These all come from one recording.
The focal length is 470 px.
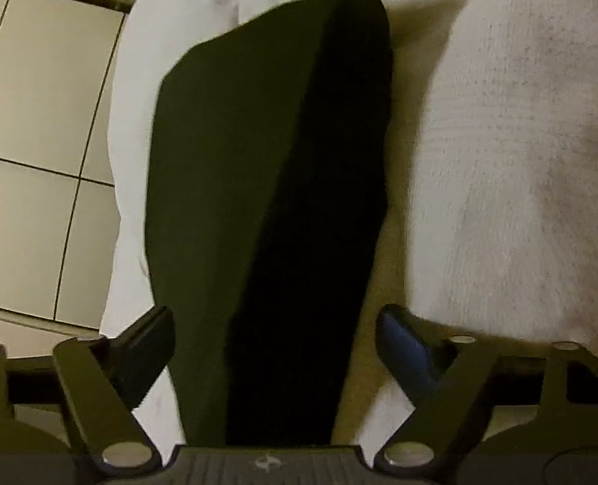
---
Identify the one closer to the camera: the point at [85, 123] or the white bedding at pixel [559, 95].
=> The white bedding at pixel [559, 95].
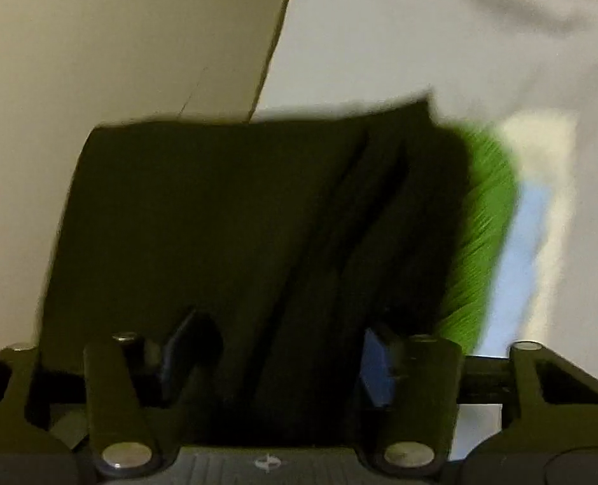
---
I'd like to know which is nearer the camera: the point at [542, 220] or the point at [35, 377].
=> The point at [35, 377].
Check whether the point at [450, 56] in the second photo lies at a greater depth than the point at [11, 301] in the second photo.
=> No.
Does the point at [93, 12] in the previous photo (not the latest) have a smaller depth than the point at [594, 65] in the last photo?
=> No.
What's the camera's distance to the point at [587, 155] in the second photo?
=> 0.25 m.
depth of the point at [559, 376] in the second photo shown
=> 0.08 m.
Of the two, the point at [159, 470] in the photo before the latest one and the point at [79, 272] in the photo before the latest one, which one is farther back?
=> The point at [79, 272] in the photo before the latest one.
